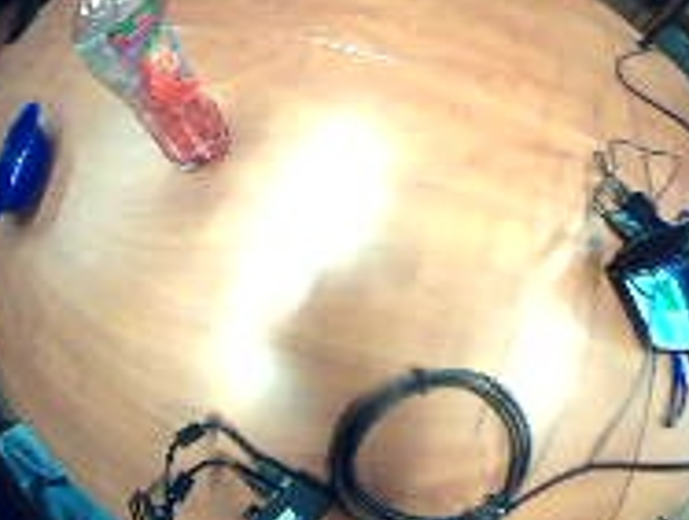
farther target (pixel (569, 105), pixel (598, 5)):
pixel (598, 5)
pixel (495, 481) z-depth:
17 centimetres
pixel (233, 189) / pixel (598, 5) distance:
93 centimetres
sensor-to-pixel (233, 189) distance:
24 centimetres
